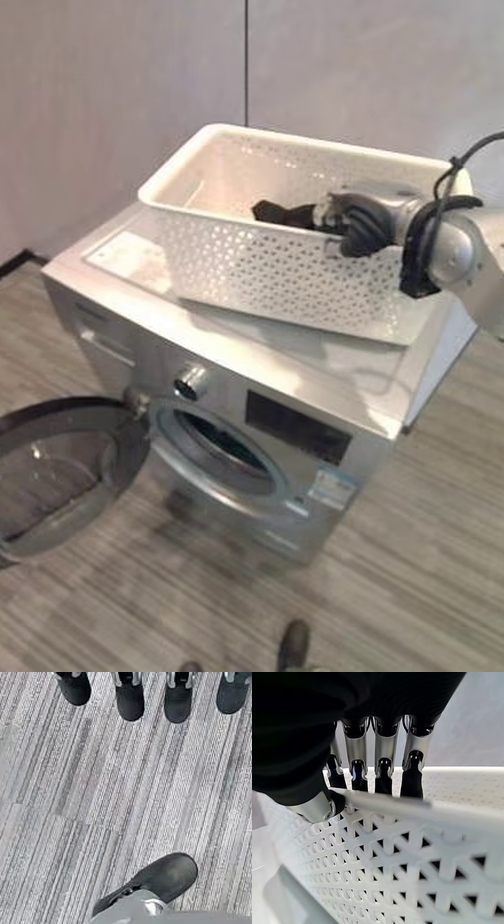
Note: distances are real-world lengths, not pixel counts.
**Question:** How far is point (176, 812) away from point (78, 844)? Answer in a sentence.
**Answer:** The estimated distance from point (78, 844) to point (176, 812) is 16.2 centimeters.

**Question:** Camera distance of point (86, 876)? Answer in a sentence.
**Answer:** The depth of point (86, 876) is 57.1 centimeters.

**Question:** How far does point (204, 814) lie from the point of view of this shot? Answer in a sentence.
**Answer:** Point (204, 814) is at a depth of 56.0 centimeters.

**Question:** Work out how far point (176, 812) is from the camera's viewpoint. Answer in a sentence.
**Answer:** The estimated depth of point (176, 812) from the camera is 56.5 centimeters.

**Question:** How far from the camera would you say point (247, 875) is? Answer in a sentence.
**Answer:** The depth of point (247, 875) is 54.8 centimeters.

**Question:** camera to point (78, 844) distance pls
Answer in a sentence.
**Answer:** In this image, the depth of point (78, 844) is roughly 57.5 centimeters.

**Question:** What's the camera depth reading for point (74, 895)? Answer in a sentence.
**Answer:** Relative to the camera, point (74, 895) sits at a depth of 57.0 centimeters.

